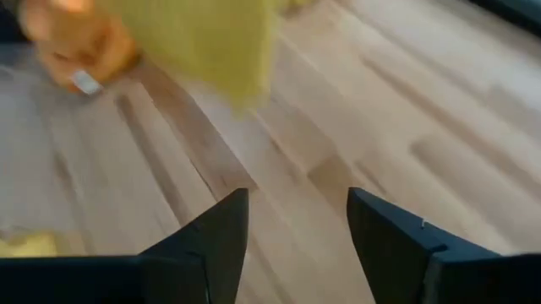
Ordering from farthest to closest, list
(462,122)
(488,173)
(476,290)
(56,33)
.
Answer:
1. (56,33)
2. (462,122)
3. (488,173)
4. (476,290)

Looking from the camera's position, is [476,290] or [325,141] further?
[325,141]

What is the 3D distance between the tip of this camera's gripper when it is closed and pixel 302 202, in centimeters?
16.2

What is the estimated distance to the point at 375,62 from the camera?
1.023 feet

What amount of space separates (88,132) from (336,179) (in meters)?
0.32

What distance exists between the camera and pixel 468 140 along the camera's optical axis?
25.9 cm

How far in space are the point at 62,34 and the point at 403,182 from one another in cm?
40.9

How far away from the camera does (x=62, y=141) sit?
357 mm

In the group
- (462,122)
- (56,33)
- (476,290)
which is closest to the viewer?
(476,290)

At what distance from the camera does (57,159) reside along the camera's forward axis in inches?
13.69

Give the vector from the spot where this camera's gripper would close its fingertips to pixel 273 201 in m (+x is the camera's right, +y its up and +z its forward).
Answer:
(-0.014, -0.030, 0.165)

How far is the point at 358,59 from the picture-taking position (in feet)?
1.04

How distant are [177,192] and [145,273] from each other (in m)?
0.28

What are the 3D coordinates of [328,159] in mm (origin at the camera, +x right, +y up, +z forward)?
(53, -6, 279)

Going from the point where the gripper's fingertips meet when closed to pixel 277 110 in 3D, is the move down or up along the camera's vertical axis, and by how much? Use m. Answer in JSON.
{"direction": "up", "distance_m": 0.067}

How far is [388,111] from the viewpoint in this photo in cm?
28.6

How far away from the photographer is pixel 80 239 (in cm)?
29.8

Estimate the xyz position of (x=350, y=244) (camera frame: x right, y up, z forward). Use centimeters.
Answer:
(6.6, -8.2, 24.5)

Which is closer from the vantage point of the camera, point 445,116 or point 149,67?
point 445,116

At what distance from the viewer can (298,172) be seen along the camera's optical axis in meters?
0.28

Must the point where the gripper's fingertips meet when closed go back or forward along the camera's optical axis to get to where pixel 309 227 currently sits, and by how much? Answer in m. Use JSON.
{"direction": "forward", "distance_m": 0.148}

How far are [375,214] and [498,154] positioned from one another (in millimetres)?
242

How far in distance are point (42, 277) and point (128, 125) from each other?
35.3 centimetres

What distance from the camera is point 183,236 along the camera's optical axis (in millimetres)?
66

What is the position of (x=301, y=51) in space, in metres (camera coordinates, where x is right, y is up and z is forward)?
(0.031, 0.126, 0.339)

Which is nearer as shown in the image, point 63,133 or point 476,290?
point 476,290
